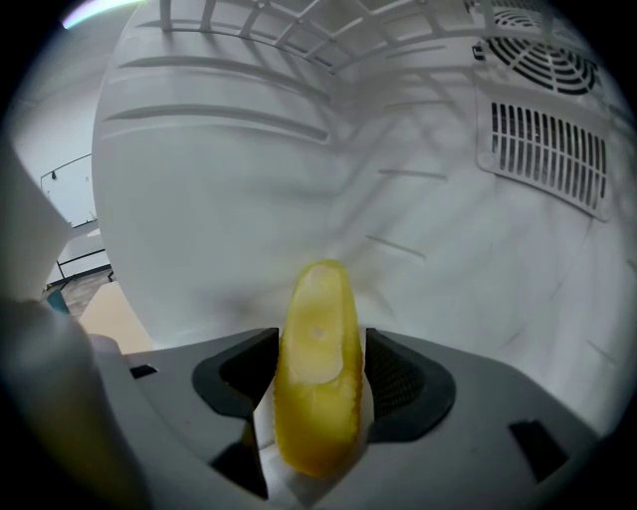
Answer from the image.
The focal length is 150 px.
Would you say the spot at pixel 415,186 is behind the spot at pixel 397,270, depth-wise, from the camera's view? No.
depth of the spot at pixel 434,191 86 mm.
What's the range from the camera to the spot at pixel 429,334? 103 mm.
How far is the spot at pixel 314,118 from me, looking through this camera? 106 mm.
